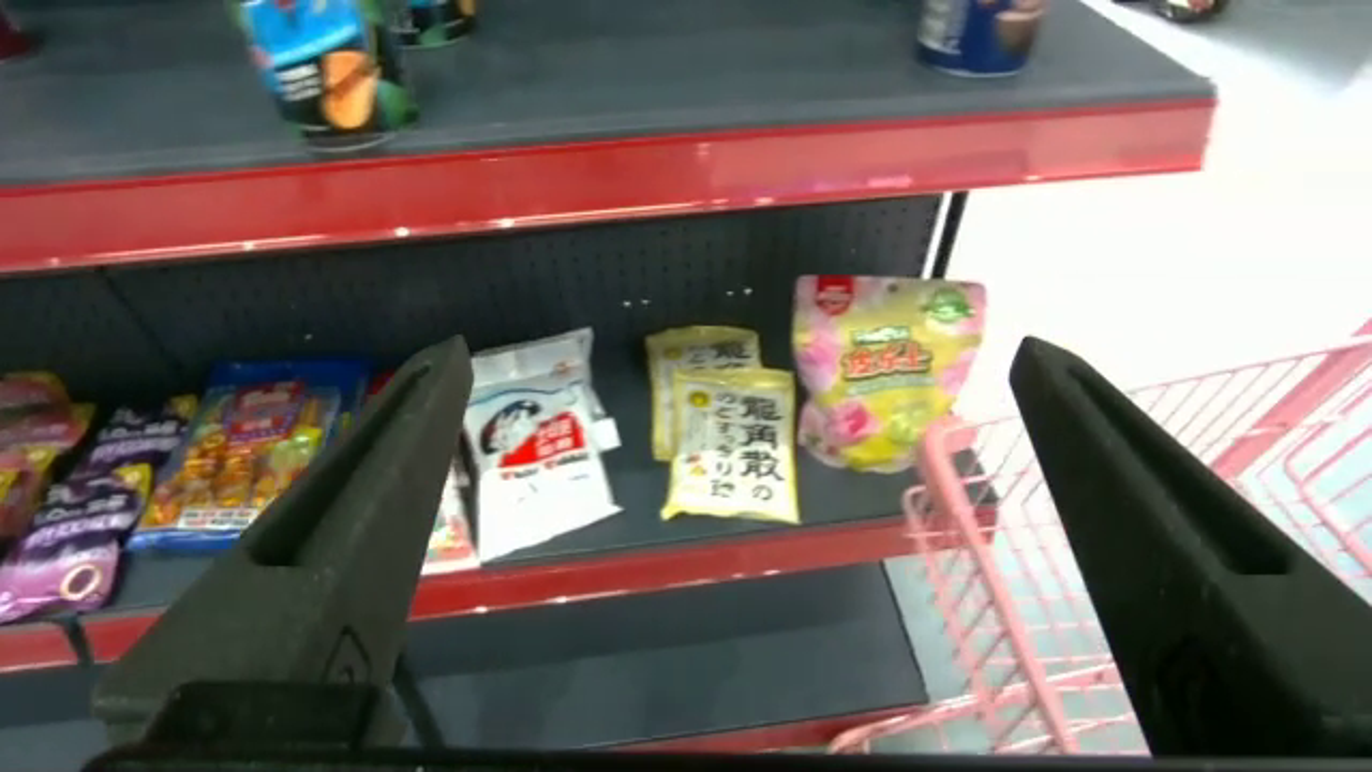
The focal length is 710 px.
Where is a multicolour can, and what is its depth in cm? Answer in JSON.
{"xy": [978, 33], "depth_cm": 40.8}
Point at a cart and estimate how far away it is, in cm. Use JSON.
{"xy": [1270, 419], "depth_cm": 61.9}
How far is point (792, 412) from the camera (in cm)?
77.7
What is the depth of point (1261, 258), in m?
1.818
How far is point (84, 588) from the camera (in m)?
0.652
